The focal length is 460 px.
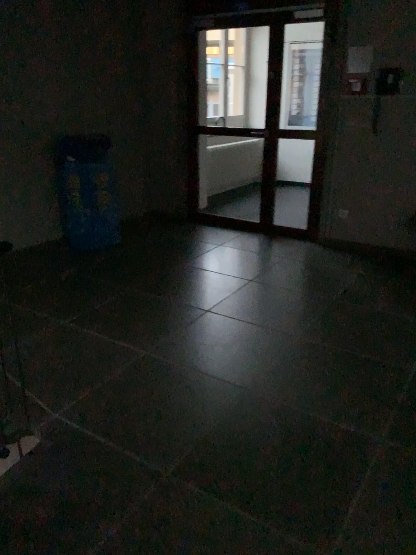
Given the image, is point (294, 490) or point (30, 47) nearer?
point (294, 490)

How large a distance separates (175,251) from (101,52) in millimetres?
2183

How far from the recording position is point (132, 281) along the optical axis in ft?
12.4

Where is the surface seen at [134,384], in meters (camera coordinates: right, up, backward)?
(-0.39, -0.60, -2.48)

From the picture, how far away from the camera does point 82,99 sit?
457 cm

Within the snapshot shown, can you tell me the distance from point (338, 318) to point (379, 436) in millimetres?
1167

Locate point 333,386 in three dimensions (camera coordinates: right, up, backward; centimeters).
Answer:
(67, -60, -244)

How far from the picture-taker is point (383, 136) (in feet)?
13.6

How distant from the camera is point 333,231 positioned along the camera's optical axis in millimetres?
4703

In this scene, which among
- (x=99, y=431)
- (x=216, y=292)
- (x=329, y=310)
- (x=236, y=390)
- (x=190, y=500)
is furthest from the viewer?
(x=216, y=292)

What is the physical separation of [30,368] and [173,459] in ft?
3.69

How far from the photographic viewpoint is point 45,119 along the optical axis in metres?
4.26

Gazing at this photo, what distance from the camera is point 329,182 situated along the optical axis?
4598 mm

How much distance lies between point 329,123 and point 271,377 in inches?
113

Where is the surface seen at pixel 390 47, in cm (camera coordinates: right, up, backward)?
(154, 189, -390)

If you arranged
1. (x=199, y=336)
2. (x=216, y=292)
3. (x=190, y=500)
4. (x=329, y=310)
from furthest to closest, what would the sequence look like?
(x=216, y=292) → (x=329, y=310) → (x=199, y=336) → (x=190, y=500)

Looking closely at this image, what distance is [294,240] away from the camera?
15.7ft

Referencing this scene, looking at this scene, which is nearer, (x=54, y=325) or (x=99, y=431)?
(x=99, y=431)

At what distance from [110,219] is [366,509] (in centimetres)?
345

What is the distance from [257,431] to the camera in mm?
2115

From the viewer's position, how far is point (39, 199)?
441 cm

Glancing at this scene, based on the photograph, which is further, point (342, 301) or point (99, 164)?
point (99, 164)

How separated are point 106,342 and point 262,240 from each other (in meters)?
2.39
